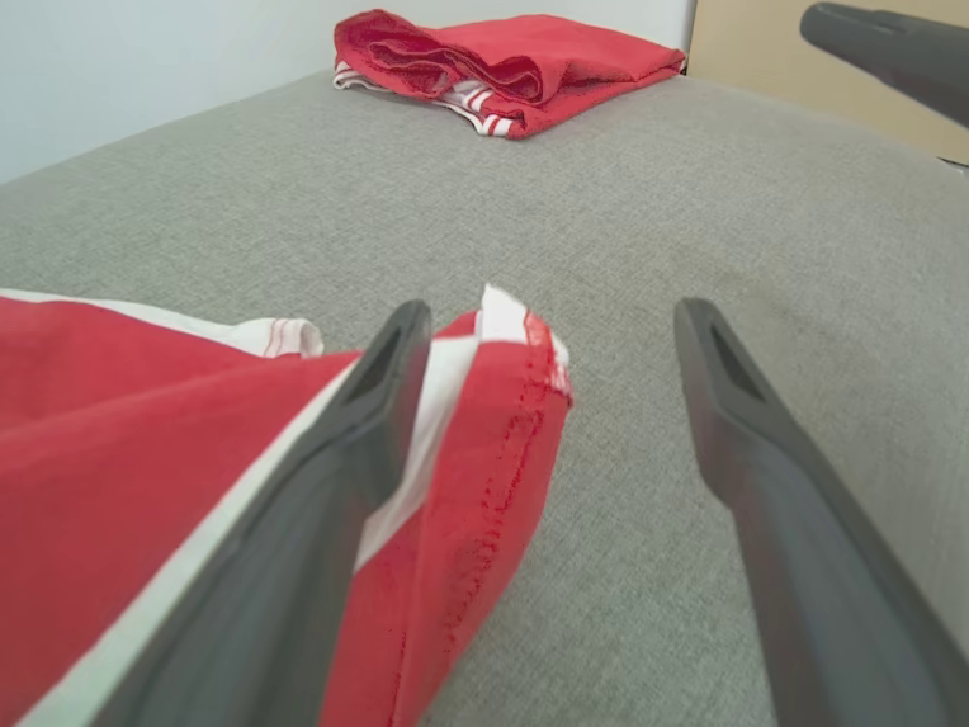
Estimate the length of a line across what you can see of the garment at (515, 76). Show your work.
Real size ≈ 23.0 cm
Endpoints: (335, 71), (657, 81)
Size in the image = sqrt((657 - 335)^2 + (81 - 71)^2) = 322 px
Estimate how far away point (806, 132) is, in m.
0.419
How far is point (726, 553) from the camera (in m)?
0.182
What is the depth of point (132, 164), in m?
0.309
